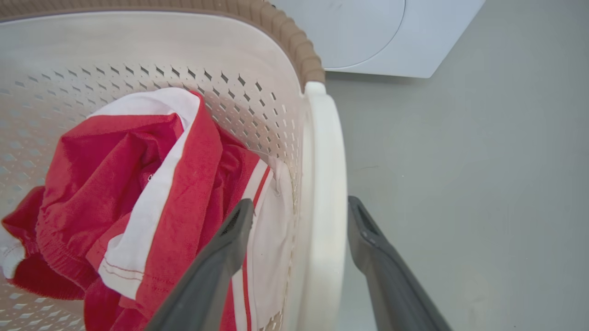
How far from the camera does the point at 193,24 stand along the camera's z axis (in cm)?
13.3

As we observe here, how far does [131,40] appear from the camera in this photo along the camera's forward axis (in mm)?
149

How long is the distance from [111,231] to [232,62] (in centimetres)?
14.9

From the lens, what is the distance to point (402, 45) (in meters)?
0.22

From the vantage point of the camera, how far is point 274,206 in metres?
0.20

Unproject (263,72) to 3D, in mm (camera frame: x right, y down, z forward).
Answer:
(-19, -69, 143)

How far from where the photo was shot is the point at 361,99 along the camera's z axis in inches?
10.50

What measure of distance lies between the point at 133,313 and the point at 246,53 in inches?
7.55

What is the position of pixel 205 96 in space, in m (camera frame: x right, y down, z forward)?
(-0.071, -0.069, 0.185)

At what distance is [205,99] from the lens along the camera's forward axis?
0.19 m

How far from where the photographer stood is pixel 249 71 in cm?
15.0

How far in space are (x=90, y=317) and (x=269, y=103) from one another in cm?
21.1

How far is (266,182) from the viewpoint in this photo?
20.6 cm

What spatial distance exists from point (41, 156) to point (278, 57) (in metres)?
0.26

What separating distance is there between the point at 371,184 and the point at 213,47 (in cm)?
18.7

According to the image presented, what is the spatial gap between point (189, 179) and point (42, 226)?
112mm

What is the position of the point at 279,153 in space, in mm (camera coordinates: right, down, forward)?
(-12, -25, 205)

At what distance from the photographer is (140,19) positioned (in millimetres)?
134
